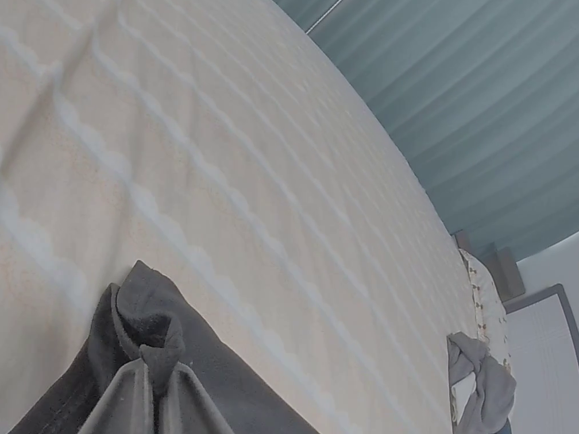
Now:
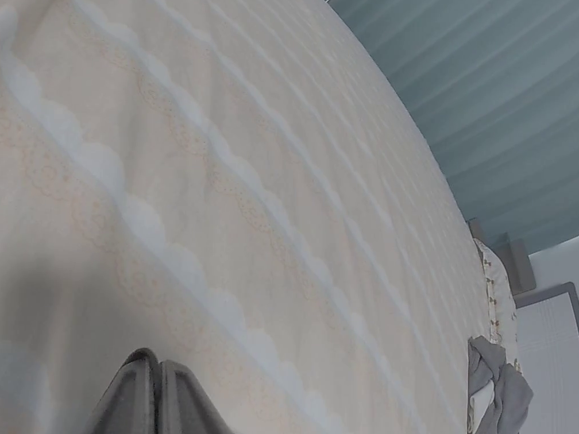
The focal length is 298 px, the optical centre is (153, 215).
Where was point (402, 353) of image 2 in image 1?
[361, 325]
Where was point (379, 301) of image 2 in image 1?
[335, 278]
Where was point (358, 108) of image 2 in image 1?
[324, 129]
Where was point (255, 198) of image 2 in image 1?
[222, 191]
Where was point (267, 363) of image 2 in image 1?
[232, 300]
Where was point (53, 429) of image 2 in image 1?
[89, 316]
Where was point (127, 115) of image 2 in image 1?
[133, 135]
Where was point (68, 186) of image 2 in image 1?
[98, 176]
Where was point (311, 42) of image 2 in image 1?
[283, 75]
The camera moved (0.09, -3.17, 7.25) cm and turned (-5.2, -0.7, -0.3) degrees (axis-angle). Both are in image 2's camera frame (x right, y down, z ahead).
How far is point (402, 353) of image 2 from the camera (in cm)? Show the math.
In image 1: (361, 325)
Lens distortion: too large to triangulate
Estimated depth ≈ 21.0 cm
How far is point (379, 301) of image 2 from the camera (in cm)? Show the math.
In image 1: (335, 278)
Lens distortion: too large to triangulate
Estimated depth ≈ 21.4 cm
